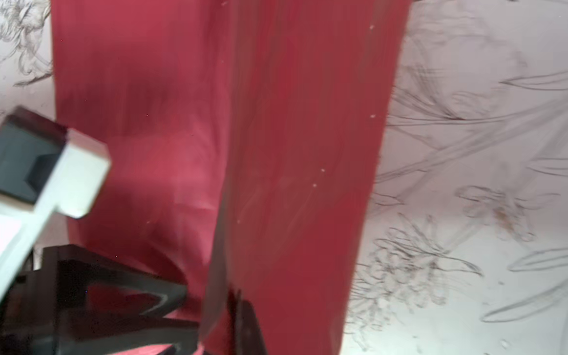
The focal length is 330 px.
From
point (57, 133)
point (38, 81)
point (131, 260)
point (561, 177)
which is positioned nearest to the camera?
point (57, 133)

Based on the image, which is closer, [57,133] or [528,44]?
[57,133]

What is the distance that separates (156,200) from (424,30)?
0.205 m

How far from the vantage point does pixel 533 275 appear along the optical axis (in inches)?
8.04

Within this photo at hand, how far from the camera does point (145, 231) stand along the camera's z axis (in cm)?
22.6

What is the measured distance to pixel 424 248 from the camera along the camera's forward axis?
8.32 inches

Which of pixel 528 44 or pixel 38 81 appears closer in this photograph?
pixel 528 44

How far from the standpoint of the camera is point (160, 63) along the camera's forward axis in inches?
8.45

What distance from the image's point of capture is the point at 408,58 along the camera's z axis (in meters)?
0.215

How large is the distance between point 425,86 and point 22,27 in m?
0.342

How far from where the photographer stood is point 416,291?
21.1 cm

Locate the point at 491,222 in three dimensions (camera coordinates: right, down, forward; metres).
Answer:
(0.111, 0.021, 0.207)

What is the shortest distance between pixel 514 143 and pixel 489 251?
0.189 ft

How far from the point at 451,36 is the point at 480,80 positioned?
0.030m

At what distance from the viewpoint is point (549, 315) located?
20.3cm

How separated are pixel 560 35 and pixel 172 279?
0.272 meters

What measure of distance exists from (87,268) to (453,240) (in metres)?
0.212

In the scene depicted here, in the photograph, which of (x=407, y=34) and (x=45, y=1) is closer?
(x=407, y=34)

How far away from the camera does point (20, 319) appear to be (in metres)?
0.142

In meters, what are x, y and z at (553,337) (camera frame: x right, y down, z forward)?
(0.133, 0.073, 0.203)

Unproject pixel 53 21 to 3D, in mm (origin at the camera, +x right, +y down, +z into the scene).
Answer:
(-177, -112, 217)

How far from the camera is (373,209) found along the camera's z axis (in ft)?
0.707

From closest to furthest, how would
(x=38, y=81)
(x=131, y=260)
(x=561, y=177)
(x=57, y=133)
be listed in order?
1. (x=57, y=133)
2. (x=561, y=177)
3. (x=131, y=260)
4. (x=38, y=81)
